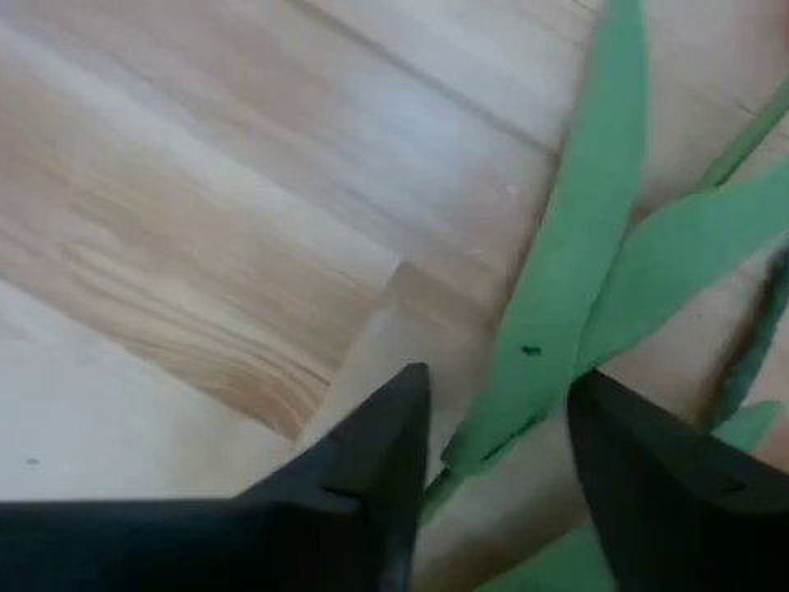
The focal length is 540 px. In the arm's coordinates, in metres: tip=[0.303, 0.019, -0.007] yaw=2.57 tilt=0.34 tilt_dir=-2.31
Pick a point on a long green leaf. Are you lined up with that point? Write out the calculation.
Long green leaf: pixel (526, 356)
Spot straight below the gripper: (498, 391)
Error right in the picture ≈ 0.004 m
Error up in the picture ≈ 0.009 m
Picture right, in the arm's axes = (cos(yaw), sin(yaw)) = (cos(2.57), sin(2.57)) = (-0.841, 0.541)
Picture up, in the arm's axes = (-sin(yaw), cos(yaw)) = (-0.541, -0.841)
Move = error right · picture right + error up · picture up = 0.004 · (-0.841, 0.541) + 0.009 · (-0.541, -0.841) = (-0.008, -0.005) m
New position = tip + move = (0.303, 0.019) + (-0.008, -0.005) = (0.295, 0.014) m
Distance to move = √((-0.008)² + (-0.005)²) = 0.009 m
Lined up (within 0.02 m)? 0.009 < 0.02, so yes
